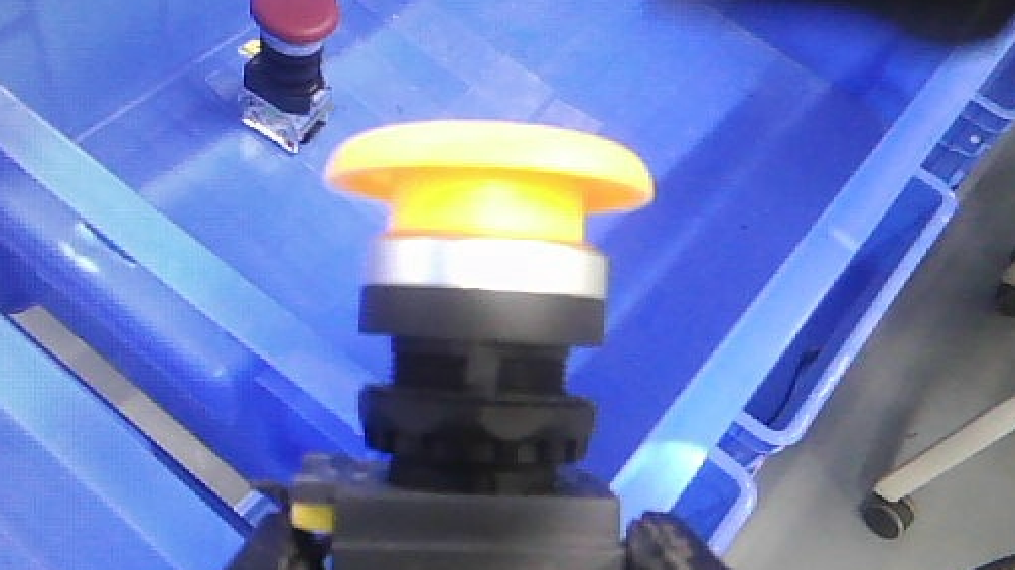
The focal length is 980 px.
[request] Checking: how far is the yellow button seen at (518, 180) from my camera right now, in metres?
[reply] 0.111 meters
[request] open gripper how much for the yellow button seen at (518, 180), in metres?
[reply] 0.012 meters
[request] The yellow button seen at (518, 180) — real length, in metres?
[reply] 0.038 meters
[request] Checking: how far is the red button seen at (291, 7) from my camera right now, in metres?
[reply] 0.432 meters
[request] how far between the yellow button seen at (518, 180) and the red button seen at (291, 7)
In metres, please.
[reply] 0.356 meters
